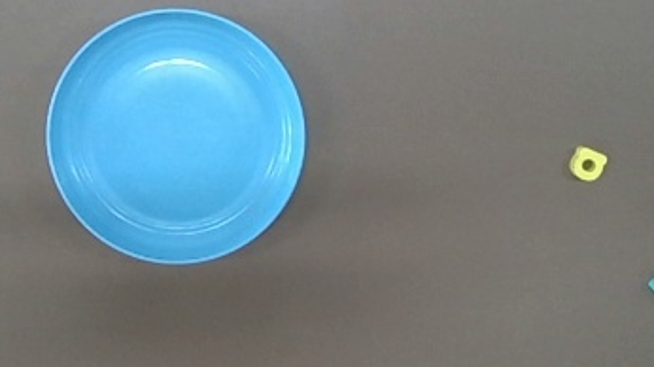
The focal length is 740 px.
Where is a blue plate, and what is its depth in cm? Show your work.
Pixel: (176, 137)
Endpoints: (46, 137), (305, 137)
Size in the image = 305 − 46 = 259 px
Physical size ≈ 19.8 cm
Distance = focal length × physical size / size in the image = 740 × 19.8 / 259 = 56.6 cm
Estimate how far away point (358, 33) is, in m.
0.579
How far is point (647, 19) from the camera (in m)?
0.581
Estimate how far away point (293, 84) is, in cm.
55.4
